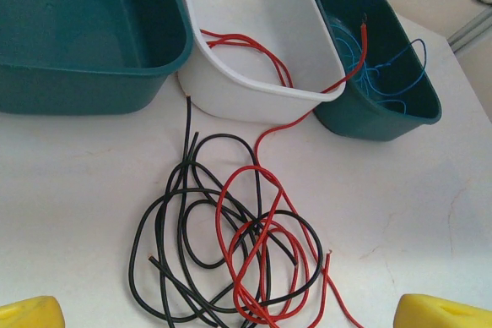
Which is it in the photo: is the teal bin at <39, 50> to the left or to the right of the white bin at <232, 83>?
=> Left
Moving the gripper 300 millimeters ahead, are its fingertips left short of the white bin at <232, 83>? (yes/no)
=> No
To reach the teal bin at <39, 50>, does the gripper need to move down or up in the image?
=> Up
